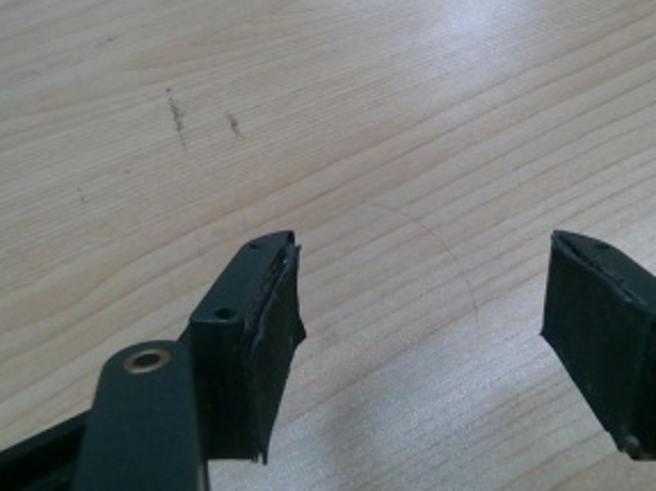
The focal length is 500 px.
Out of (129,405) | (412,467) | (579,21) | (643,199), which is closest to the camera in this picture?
(129,405)

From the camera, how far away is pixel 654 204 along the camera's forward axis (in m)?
0.149

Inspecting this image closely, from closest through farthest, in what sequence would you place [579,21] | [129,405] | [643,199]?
1. [129,405]
2. [643,199]
3. [579,21]

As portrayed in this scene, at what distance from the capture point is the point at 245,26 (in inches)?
9.32

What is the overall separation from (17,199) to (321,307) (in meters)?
0.132

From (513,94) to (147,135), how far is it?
146 millimetres

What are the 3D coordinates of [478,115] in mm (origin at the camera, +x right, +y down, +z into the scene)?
(57, -49, 181)

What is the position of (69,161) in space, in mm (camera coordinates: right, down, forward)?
(-103, -34, 207)

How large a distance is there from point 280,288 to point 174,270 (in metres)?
0.089

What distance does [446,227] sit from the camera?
0.521ft

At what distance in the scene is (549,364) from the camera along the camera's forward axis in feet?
0.426

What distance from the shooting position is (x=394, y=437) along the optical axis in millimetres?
128

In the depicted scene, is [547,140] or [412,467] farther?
[547,140]

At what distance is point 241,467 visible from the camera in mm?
132

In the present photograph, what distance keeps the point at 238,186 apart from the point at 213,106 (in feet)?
0.154

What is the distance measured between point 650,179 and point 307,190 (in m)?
0.115

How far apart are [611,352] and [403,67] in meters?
0.157

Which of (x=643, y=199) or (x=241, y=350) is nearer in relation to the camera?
(x=241, y=350)

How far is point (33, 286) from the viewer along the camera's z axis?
0.581 ft

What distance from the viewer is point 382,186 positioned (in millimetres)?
173

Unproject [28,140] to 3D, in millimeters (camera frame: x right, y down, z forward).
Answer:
(-125, -44, 218)

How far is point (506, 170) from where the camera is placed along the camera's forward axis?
166 millimetres
